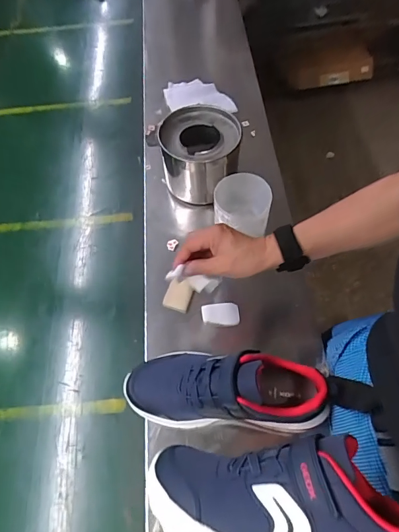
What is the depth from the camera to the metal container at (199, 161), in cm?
71.8
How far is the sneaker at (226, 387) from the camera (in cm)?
48.6
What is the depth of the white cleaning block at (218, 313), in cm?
59.7
